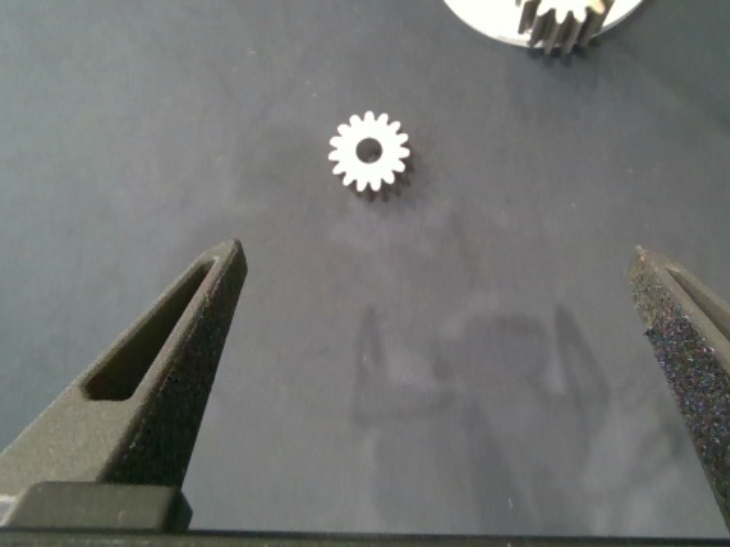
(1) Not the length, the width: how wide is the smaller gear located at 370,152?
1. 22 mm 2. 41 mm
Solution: 2
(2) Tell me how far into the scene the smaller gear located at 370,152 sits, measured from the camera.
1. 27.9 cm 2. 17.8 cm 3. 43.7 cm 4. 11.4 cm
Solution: 1
